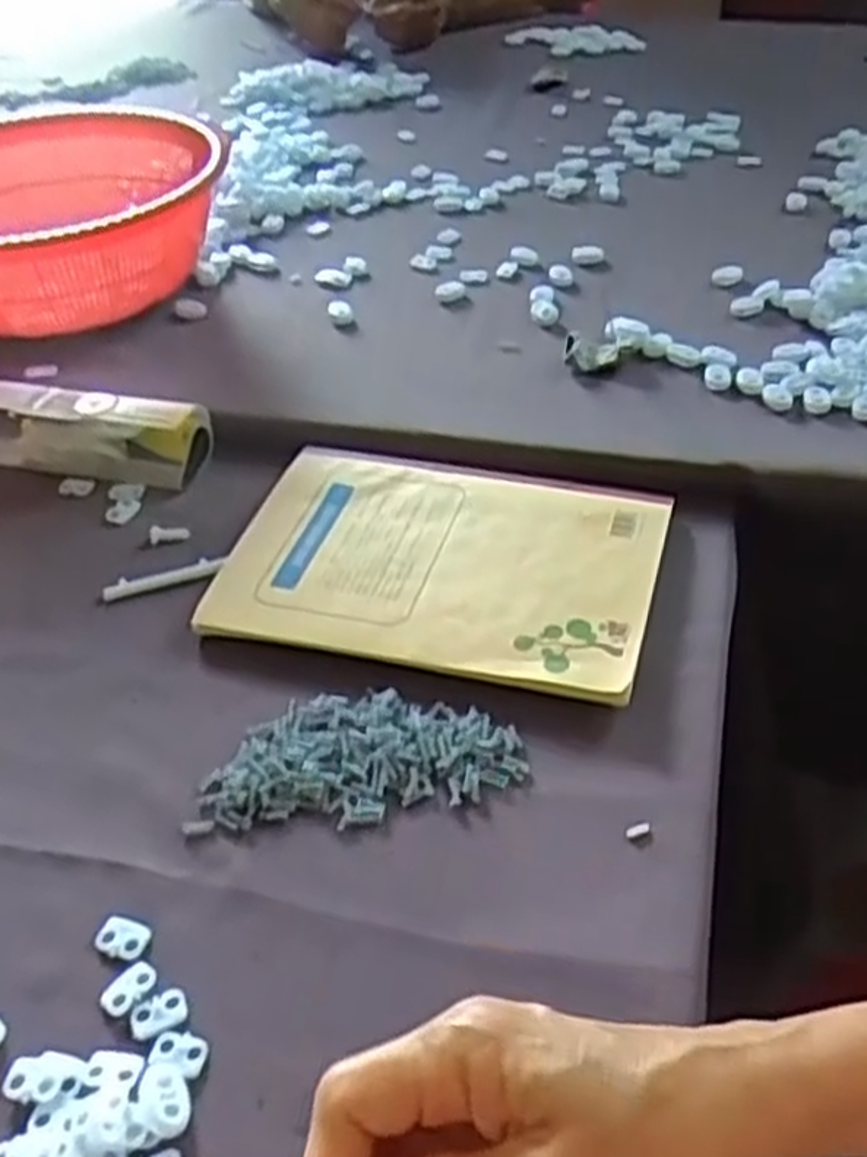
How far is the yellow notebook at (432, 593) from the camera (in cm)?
52.3
